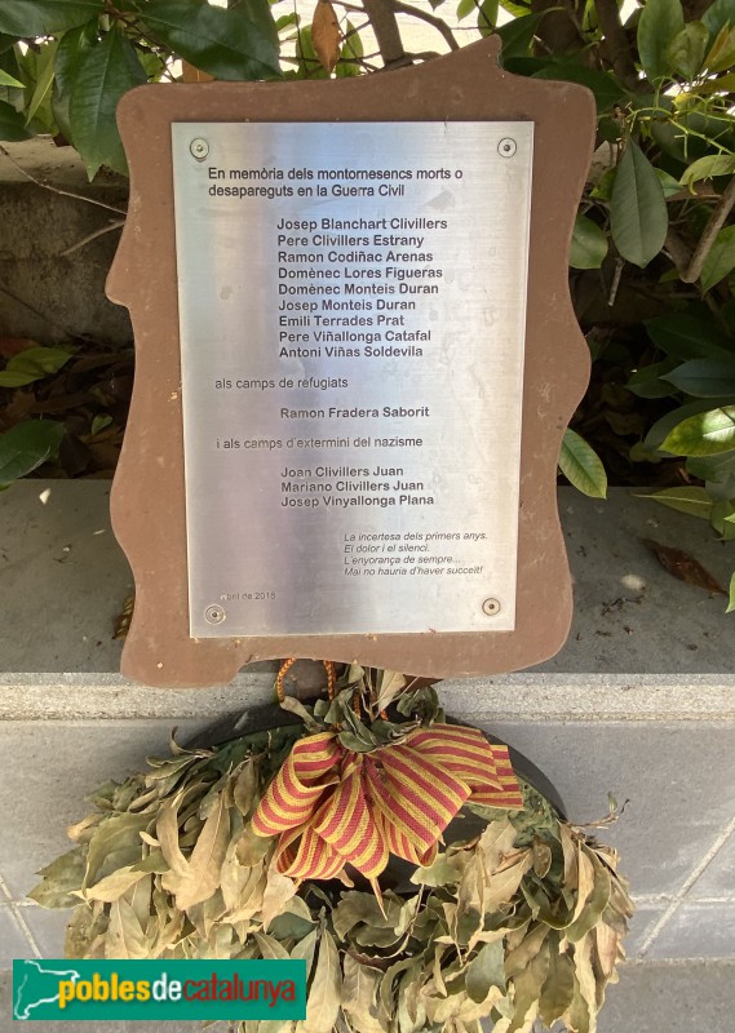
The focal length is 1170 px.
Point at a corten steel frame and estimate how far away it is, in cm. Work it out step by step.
Location: (159, 364)
Opposite edges: (268, 659), (423, 65)
Span in pixels = √((423 - 268)² + (659 - 65)²) = 614 px
Actual span ≈ 42.1 cm
Distance from the camera = focal length · actual span / span in pixels = 1170 · 42.1 / 614 = 80.2 cm
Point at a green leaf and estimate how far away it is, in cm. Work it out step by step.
Location: (102, 101)
Opposite edges: (91, 178), (114, 29)
Span in pixels = √((114 - 91)² + (178 - 29)²) = 151 px
Actual span ≈ 9.8 cm
Distance from the camera = focal length · actual span / span in pixels = 1170 · 9.8 / 151 = 75.9 cm
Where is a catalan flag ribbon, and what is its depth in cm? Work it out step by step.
Location: (379, 799)
Opposite edges: (255, 830), (510, 766)
Span in pixels = √((510 - 255)² + (830 - 766)²) = 263 px
Actual span ≈ 20.3 cm
Distance from the camera = focal length · actual span / span in pixels = 1170 · 20.3 / 263 = 90.3 cm
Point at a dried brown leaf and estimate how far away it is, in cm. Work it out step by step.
Location: (683, 567)
Opposite edges: (642, 539), (726, 594)
Span in pixels = √((726 - 642)² + (594 - 539)²) = 100 px
Actual span ≈ 9.0 cm
Distance from the camera = focal length · actual span / span in pixels = 1170 · 9.0 / 100 = 105.3 cm
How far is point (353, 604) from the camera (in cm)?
84.2
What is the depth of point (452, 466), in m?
0.82
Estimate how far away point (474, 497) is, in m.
0.83
